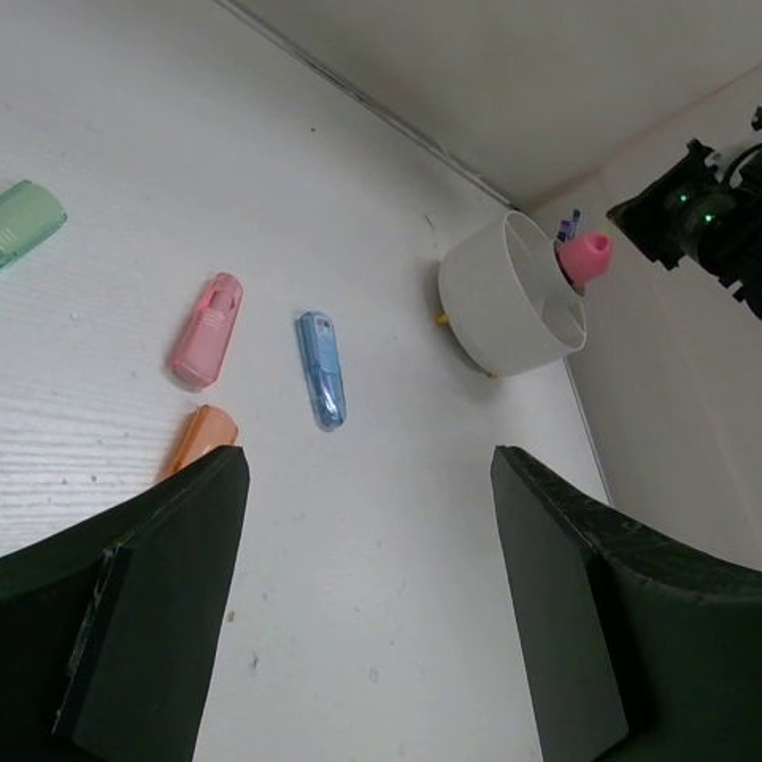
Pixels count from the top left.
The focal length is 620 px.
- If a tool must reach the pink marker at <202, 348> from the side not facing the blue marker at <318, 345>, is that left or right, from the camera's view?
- Left.
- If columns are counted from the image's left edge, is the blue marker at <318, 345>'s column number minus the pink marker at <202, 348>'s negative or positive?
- Positive.
